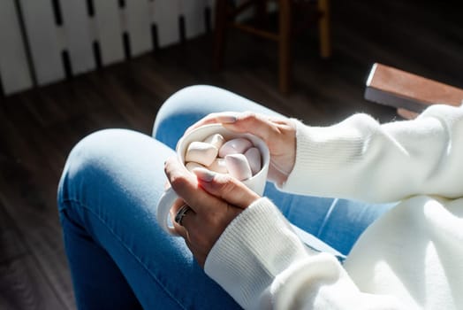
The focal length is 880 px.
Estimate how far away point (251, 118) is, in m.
0.960
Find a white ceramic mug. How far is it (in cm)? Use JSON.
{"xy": [201, 136], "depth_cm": 92.9}
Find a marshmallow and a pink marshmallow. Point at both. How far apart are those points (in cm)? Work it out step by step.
Marshmallow: at (201, 153), depth ≈ 89.5 cm
Pink marshmallow: at (234, 147), depth ≈ 91.7 cm
Offset across the image ≈ 3.5 cm
Depth offset = 91.7 − 89.5 = 2.2 cm
Distance = √(offset across the image² + depth offset²) = √(3.5² + 2.2²) = 4.1 cm
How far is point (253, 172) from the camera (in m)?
0.906
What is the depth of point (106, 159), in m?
1.061
